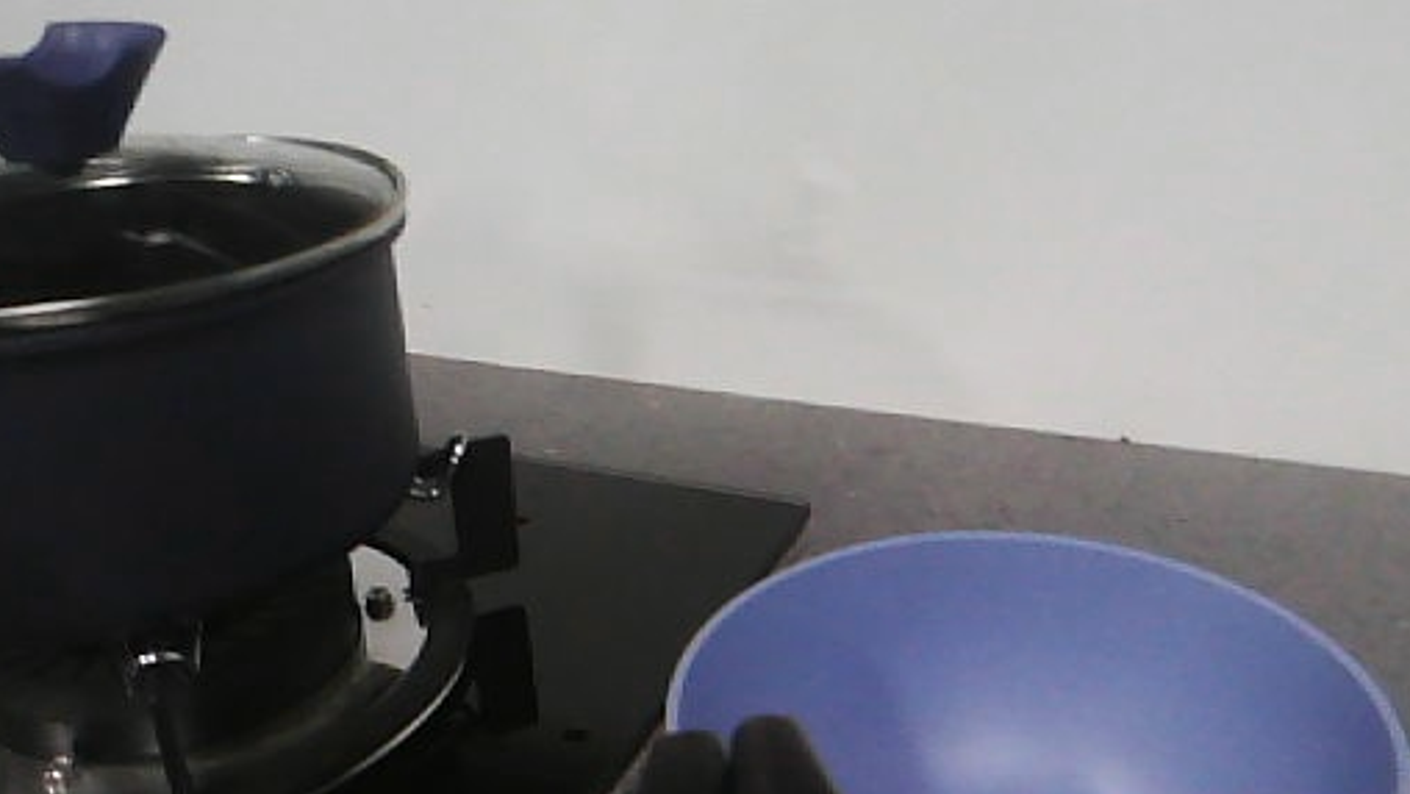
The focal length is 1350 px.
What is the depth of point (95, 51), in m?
0.353
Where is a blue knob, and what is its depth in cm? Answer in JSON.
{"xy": [51, 104], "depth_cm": 34.6}
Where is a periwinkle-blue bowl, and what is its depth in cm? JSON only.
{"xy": [1139, 784], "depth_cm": 34.2}
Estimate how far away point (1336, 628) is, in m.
0.440
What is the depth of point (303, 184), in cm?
38.8
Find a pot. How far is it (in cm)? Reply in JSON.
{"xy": [126, 403], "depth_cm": 30.8}
